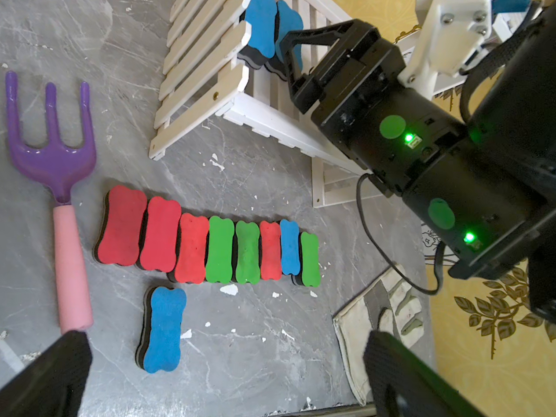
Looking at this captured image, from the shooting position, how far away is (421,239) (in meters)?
0.782

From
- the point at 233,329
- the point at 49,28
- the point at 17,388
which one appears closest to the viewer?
the point at 17,388

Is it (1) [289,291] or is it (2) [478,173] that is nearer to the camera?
(2) [478,173]

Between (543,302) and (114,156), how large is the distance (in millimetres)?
334

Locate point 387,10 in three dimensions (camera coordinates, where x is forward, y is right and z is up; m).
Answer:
(0.721, 0.251, 0.440)

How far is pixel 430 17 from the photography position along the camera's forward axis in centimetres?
21.4

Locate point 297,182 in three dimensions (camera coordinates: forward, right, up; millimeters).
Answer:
(494, 27, 41)

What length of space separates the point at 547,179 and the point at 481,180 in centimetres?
2.5

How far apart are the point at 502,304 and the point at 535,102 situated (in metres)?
0.723

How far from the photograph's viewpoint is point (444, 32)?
0.711 ft

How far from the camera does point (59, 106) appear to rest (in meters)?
0.250

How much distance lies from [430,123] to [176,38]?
30.3 cm

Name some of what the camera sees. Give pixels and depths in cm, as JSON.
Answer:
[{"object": "purple plastic garden fork", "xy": [53, 162], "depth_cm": 23.6}]

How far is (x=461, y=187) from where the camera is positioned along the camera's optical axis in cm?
18.1

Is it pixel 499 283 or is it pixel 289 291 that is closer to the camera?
pixel 289 291

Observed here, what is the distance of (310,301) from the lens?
470mm

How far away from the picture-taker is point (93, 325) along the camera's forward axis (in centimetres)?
25.4

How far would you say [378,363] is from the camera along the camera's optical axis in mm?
97
